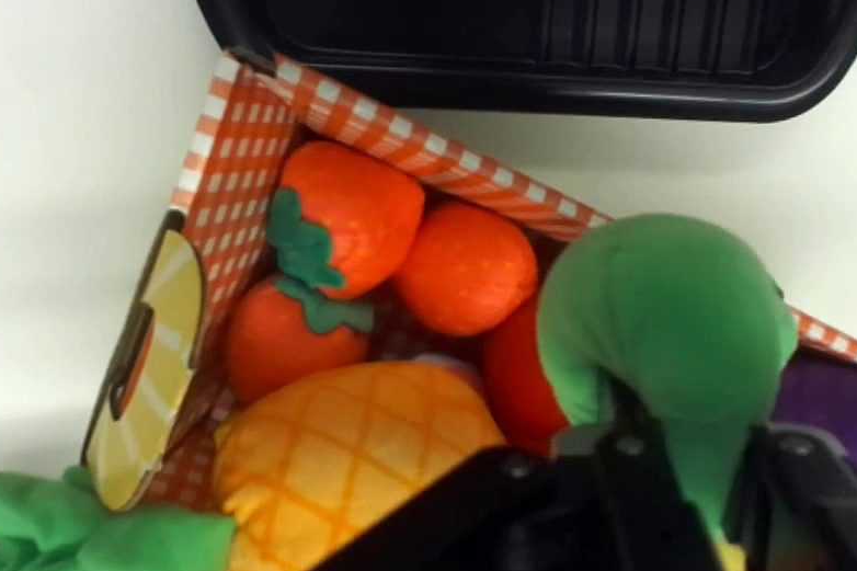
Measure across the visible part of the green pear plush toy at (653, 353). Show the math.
Physical size ≈ 5.0 cm
Opposite edges: (539, 307), (773, 403)
Size in pixels = √((773 − 539)² + (403 − 307)²) = 253 px
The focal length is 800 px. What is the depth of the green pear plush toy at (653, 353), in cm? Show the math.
Depth = focal length × physical size / size in pixels = 800 × 5.0 / 253 = 15.8 cm
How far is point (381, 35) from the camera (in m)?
0.302
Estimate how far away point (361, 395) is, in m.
0.254
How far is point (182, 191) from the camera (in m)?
0.206
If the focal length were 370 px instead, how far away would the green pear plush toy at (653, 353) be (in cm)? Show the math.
Depth = focal length × physical size / size in pixels = 370 × 5.0 / 253 = 7.3 cm
